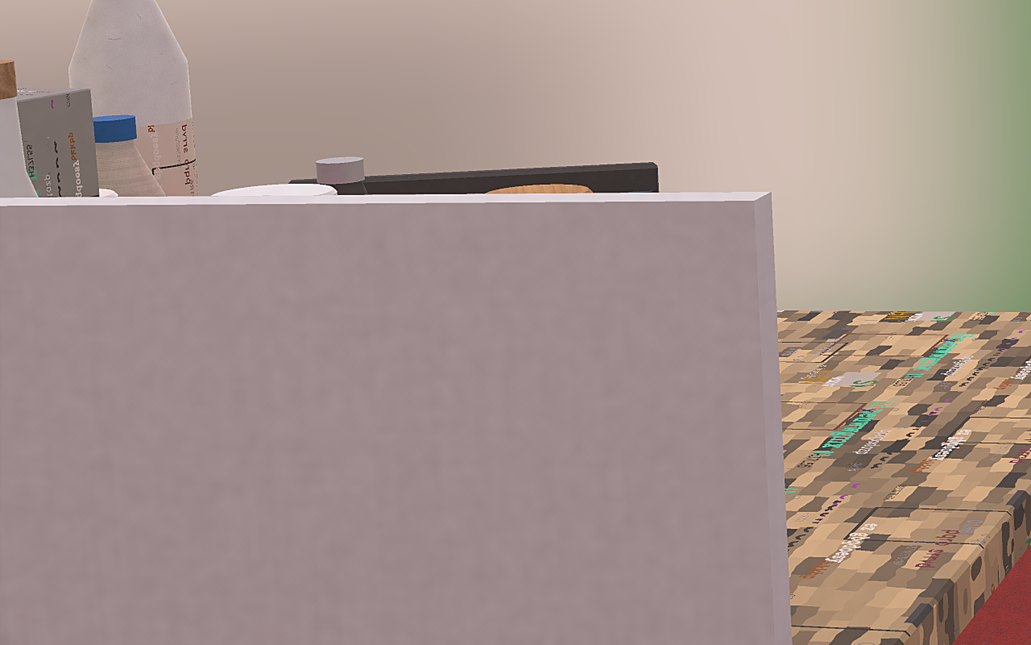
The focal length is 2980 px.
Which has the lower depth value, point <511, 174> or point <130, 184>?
point <130, 184>
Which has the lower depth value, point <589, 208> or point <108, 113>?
point <589, 208>
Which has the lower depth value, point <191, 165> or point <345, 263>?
point <345, 263>
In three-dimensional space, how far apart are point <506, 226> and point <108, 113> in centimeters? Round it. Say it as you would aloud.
ninety-two centimetres
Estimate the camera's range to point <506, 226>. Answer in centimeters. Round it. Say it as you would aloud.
one hundred centimetres
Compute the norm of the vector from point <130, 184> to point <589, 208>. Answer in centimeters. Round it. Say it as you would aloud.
eighty-three centimetres
